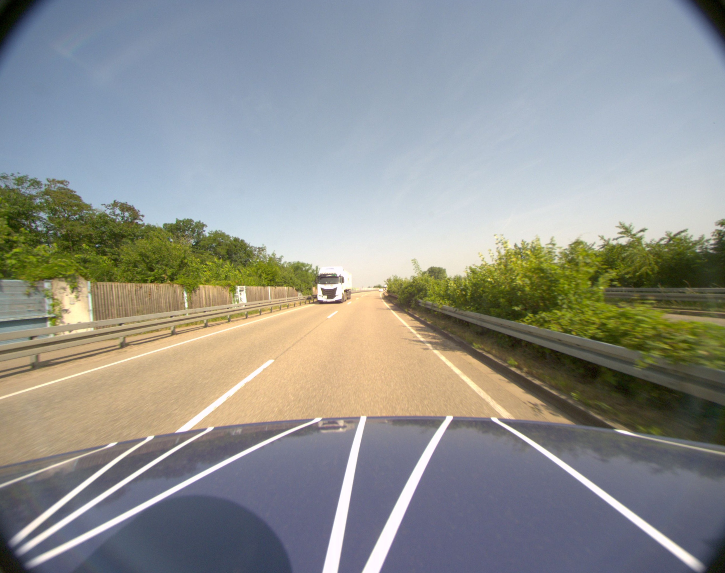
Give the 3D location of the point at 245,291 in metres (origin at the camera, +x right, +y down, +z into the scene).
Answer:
(-9.71, 0.17, 20.90)

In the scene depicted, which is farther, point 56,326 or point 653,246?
point 653,246

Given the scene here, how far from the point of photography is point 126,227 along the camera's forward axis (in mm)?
33802

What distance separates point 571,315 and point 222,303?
18696 millimetres

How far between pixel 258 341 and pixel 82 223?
36398 millimetres

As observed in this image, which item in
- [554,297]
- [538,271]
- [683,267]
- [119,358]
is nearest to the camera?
[554,297]

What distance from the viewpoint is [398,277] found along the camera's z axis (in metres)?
37.8

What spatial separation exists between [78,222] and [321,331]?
37.3m

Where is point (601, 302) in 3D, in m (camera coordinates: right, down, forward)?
(3.90, 0.22, 4.17)

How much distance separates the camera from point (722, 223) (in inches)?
615

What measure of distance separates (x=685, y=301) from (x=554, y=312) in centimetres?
1231

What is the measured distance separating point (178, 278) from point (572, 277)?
57.8ft

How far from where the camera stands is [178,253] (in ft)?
51.0

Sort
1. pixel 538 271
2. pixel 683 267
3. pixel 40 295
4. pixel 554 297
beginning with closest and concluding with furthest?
pixel 554 297, pixel 538 271, pixel 40 295, pixel 683 267

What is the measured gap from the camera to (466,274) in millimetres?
7816

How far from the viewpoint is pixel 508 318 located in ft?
17.4

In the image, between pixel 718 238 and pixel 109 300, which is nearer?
pixel 109 300

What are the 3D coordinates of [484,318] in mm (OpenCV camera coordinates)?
(3149, 757, 6655)

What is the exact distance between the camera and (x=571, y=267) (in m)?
4.74

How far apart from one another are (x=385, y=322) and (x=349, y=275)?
23.4 metres

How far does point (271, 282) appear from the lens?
2645 centimetres

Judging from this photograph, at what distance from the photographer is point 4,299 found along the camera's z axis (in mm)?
6953

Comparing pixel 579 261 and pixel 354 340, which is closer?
pixel 579 261
